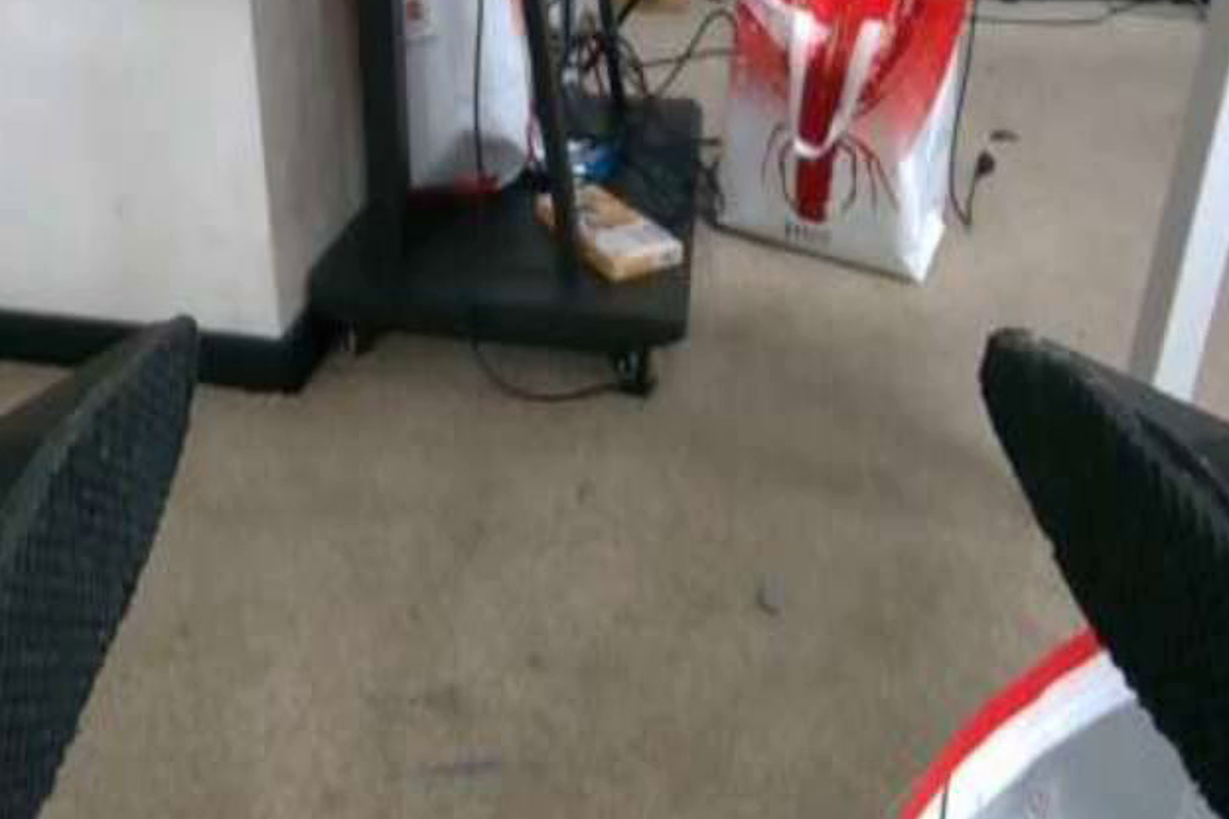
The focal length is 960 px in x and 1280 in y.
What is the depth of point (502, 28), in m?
1.099
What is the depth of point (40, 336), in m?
1.065
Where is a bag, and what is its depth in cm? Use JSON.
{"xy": [839, 119], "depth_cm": 118.0}
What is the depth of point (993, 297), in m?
1.177
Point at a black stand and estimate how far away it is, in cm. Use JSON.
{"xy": [464, 267], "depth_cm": 106.5}
